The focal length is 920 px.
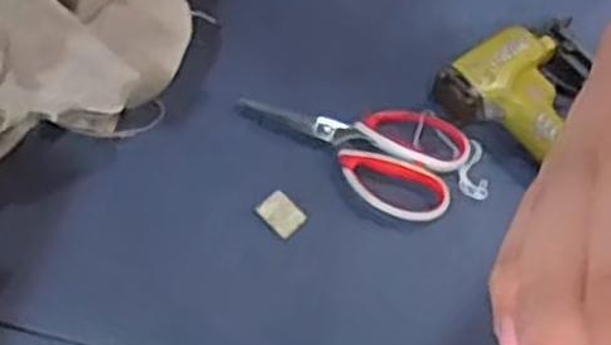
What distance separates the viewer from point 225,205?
2.449ft

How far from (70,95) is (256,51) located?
0.264 metres

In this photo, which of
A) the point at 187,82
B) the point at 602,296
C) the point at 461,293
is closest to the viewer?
the point at 602,296

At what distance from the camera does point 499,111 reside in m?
0.744

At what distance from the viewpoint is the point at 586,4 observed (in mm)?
823

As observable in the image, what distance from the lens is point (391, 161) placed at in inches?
29.37

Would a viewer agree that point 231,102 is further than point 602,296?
Yes

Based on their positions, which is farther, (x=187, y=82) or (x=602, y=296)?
(x=187, y=82)

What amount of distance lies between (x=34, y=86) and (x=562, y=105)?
1.404ft

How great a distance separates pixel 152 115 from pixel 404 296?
0.263 m

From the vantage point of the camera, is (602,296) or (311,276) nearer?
(602,296)

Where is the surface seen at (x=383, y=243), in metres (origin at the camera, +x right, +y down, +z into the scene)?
(0.061, 0.056, 0.723)

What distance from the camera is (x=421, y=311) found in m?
0.706

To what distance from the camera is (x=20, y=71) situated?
0.562 meters

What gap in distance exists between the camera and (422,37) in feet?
2.759

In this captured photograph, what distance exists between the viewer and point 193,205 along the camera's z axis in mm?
749

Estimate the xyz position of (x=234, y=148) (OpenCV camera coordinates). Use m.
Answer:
(-0.059, -0.020, 0.763)

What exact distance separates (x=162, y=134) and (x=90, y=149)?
0.201ft

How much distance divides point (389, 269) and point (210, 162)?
6.82 inches

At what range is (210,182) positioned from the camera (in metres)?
0.754

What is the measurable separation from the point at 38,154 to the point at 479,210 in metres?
0.364

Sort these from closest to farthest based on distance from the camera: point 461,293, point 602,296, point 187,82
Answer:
point 602,296
point 461,293
point 187,82

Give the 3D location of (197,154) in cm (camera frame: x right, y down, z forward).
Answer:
(-9.0, -1.5, 76.5)
